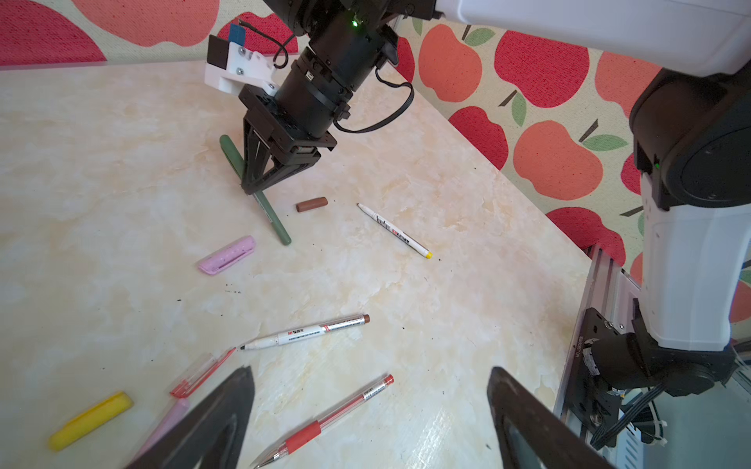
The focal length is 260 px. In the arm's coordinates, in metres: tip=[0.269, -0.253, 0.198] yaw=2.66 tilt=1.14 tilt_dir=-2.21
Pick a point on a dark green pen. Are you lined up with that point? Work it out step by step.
Dark green pen: at (272, 219)
Spot straight below the gripper: (297, 418)
Gap right in the image ≈ -0.061 m
Gap up in the image ≈ 0.186 m
Image right, in the arm's axes = (cos(yaw), sin(yaw)) = (cos(2.66), sin(2.66)) = (-0.886, 0.463)
Image up, in the arm's axes = (-sin(yaw), cos(yaw)) = (-0.463, -0.886)
Move = gap right * image right + gap up * image up = -0.061 * (-0.886, 0.463) + 0.186 * (-0.463, -0.886) = (-0.032, -0.193) m
Goal = tip + move = (0.269, -0.253) + (-0.032, -0.193) = (0.237, -0.446) m
Distance to move = sqrt((-0.032)^2 + (-0.193)^2) = 0.196 m
Lined up (within 0.02 m)? 0.196 >= 0.02, so no
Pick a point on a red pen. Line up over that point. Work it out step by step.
Red pen: at (325, 422)
Spot straight below the gripper: (297, 418)
Gap right in the image ≈ 0.024 m
Gap up in the image ≈ -0.003 m
Image right, in the arm's axes = (cos(yaw), sin(yaw)) = (cos(2.66), sin(2.66)) = (-0.886, 0.463)
Image up, in the arm's axes = (-sin(yaw), cos(yaw)) = (-0.463, -0.886)
Move = gap right * image right + gap up * image up = 0.024 * (-0.886, 0.463) + (-0.003) * (-0.463, -0.886) = (-0.020, 0.014) m
Goal = tip + move = (0.269, -0.253) + (-0.020, 0.014) = (0.249, -0.239) m
Distance to move = sqrt((-0.020)^2 + 0.014^2) = 0.024 m
Lined up before moving (within 0.02 m)? 0.024 >= 0.02, so no
